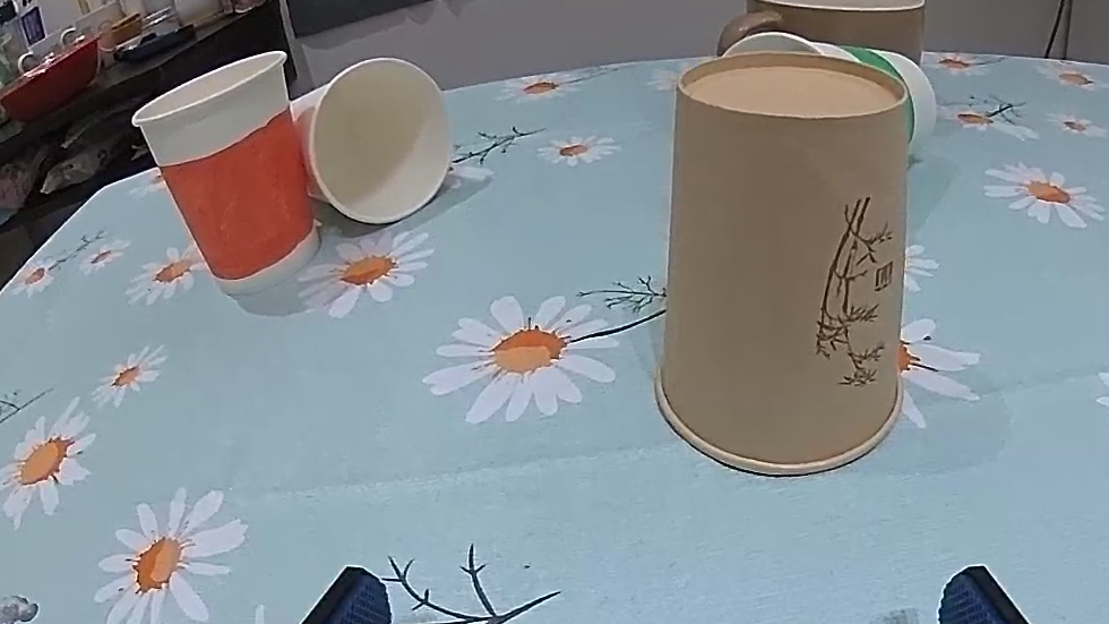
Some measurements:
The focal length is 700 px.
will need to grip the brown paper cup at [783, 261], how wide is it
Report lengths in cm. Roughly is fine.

5 cm

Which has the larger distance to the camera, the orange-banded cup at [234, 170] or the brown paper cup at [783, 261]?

the orange-banded cup

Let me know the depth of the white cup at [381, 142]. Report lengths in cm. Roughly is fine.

29 cm

